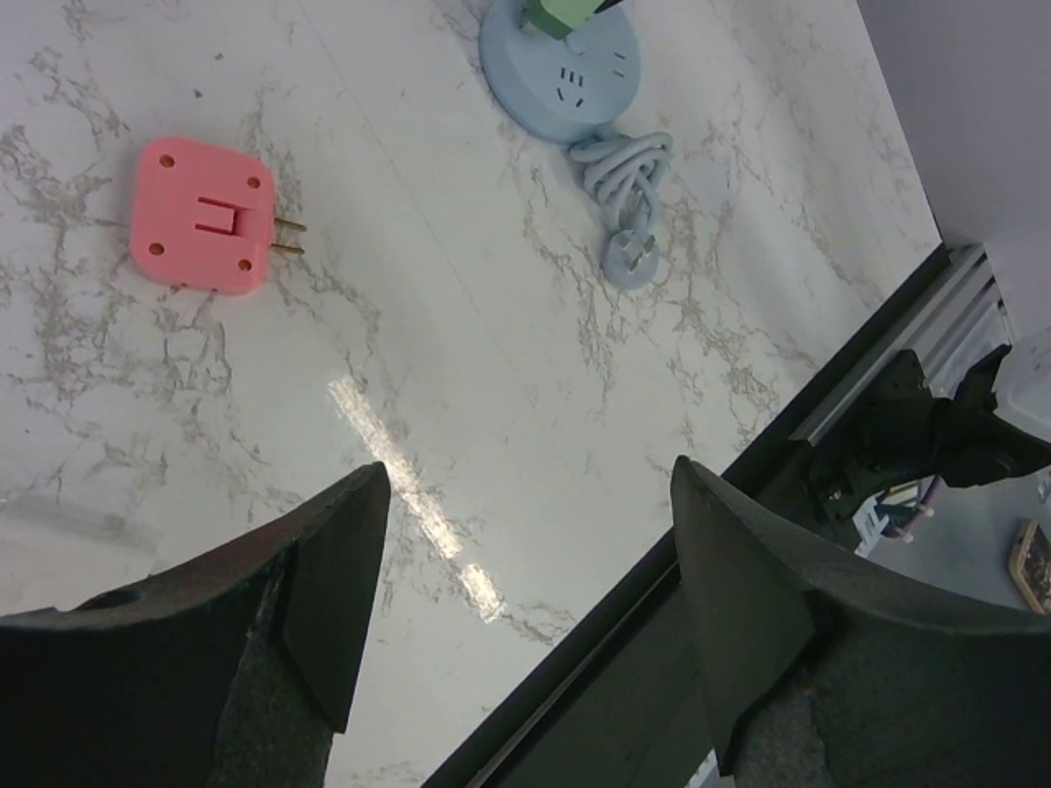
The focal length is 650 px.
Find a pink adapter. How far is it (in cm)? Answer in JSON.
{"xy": [202, 225], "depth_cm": 28.8}
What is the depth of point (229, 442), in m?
0.304
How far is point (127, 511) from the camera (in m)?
0.281
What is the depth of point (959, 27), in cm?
61.5
